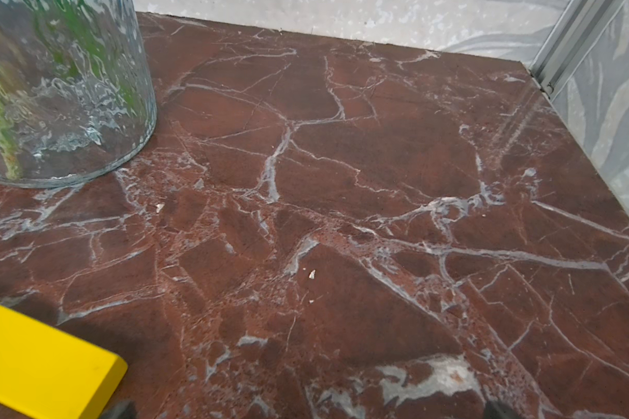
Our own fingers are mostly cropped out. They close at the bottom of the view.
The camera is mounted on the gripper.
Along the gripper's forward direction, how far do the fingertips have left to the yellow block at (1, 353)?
Still 46 millimetres.
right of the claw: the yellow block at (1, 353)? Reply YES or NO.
NO.
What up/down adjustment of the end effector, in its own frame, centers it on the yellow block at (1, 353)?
Go 29 millimetres down.
